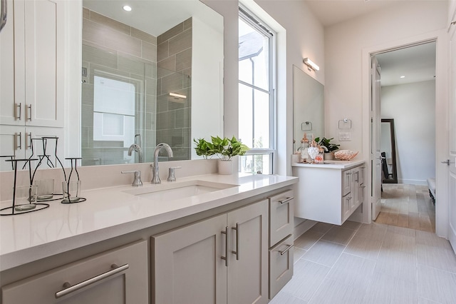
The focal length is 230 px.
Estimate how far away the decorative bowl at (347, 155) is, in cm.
305.9
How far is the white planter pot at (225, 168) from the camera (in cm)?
163.8
